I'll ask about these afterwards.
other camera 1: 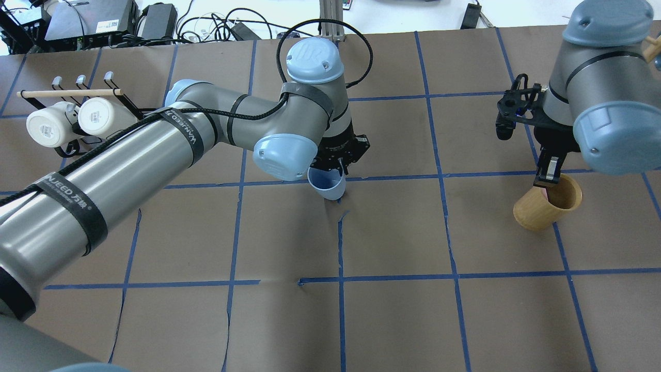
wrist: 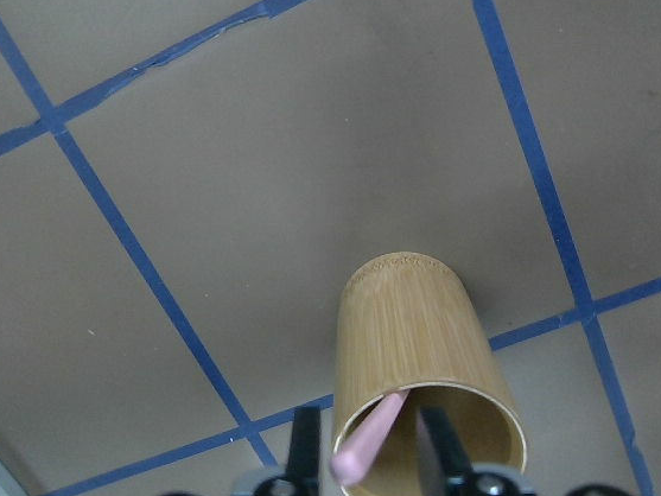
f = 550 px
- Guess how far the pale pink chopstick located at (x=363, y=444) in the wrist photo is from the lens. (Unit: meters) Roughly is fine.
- about 0.18 meters
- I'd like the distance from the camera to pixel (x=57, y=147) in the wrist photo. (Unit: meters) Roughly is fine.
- about 0.31 meters
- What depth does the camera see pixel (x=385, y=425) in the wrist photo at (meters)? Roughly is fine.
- about 0.20 meters
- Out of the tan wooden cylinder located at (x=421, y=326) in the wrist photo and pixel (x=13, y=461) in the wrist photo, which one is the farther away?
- pixel (x=13, y=461) in the wrist photo
